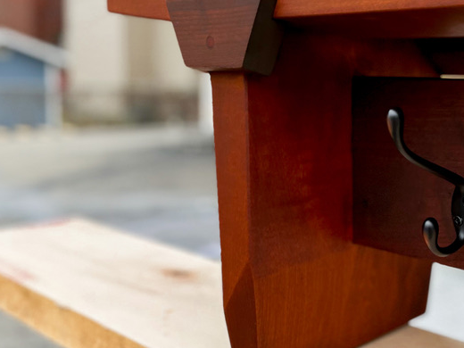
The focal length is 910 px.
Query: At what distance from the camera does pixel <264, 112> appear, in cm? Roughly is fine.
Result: 45
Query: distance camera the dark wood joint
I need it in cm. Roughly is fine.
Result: 45
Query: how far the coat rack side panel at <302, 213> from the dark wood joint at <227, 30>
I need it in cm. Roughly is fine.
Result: 10
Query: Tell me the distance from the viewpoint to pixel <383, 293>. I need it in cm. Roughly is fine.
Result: 49
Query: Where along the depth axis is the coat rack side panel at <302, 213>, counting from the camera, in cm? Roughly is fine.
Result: 47
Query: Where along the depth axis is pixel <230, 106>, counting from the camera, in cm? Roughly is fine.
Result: 45
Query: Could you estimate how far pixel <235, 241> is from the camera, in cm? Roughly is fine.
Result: 46
